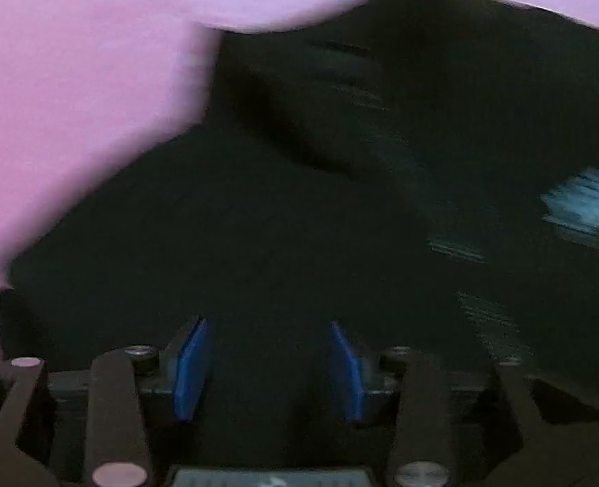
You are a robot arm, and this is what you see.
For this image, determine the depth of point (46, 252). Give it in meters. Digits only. 0.220
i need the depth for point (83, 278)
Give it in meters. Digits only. 0.209
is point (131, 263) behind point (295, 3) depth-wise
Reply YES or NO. NO
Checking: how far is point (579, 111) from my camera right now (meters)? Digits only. 0.249
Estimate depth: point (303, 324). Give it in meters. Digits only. 0.198
